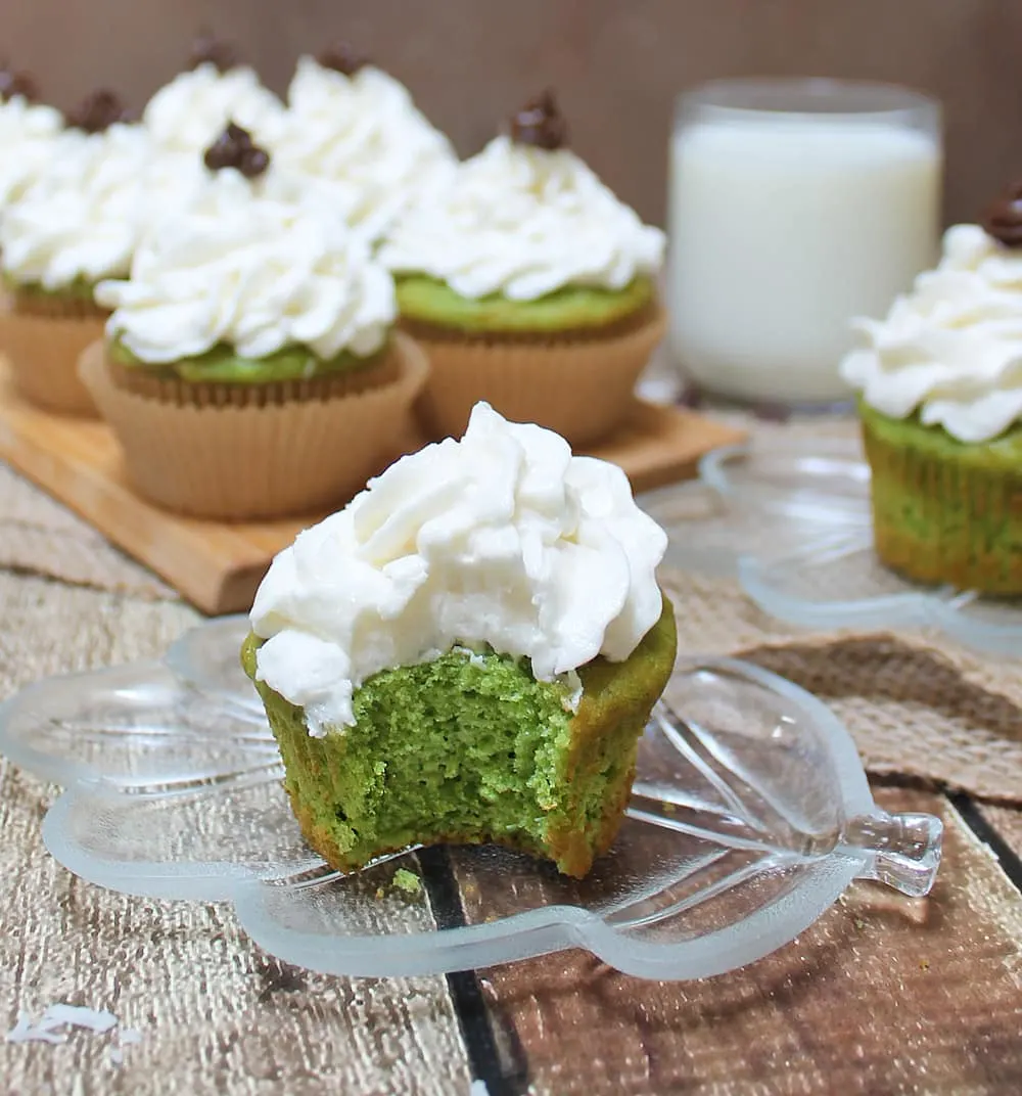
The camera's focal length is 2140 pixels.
[INFO] further back: the clear drinking glass at (793, 227) or the cupcake at (466, 651): clear drinking glass
[INFO] distance the cream swirl peak at (461, 567) to the brown paper cupcake liner at (258, 443) (centimeters): 12.7
[INFO] farther one between the chocolate chip garnish at (237, 152) and the cream swirl peak at (461, 567): chocolate chip garnish
